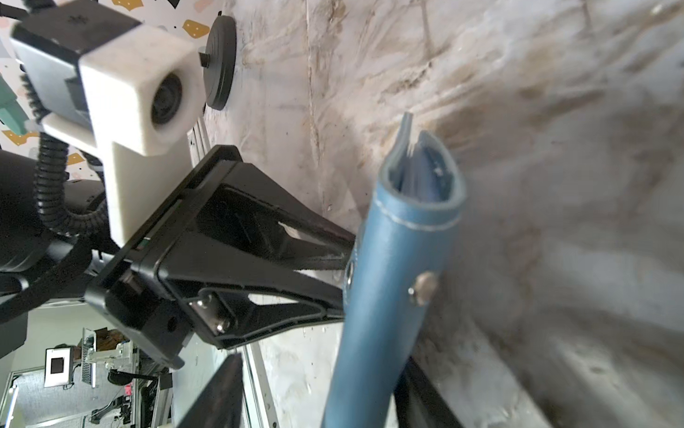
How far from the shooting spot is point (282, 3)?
9.85 inches

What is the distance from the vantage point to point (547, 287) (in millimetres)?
96

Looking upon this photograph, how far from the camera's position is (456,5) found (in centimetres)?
11.8

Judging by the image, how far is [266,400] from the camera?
26.4 cm

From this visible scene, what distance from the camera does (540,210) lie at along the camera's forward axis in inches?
3.82

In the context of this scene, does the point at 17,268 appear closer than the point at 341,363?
No

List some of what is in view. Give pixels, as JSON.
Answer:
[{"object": "holder", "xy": [380, 300]}]

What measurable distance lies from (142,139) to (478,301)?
0.122 m

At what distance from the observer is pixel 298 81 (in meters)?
0.226

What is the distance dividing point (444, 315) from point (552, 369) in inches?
1.37

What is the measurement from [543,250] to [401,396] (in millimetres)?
56

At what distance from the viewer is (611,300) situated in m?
0.085

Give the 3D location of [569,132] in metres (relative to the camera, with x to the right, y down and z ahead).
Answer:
(0.062, -0.022, 0.091)

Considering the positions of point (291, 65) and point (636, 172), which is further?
point (291, 65)

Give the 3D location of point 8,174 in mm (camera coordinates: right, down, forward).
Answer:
(-152, -17, 129)

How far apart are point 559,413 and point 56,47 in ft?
0.547

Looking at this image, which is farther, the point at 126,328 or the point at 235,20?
the point at 235,20

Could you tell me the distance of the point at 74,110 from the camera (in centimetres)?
9.2
